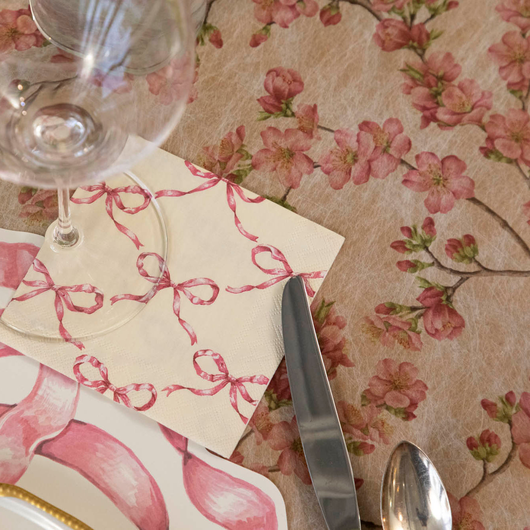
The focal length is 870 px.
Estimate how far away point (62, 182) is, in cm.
31.7
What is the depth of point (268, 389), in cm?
38.0
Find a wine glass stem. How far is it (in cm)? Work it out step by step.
Location: (65, 221)
Endpoints: (62, 187), (66, 246)
Span in pixels = √((66 - 62)² + (246 - 187)²) = 59 px
Real span ≈ 2.6 cm
Distance = focal length × real span / span in pixels = 870 × 2.6 / 59 = 38.3 cm
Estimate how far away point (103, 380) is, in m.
0.375
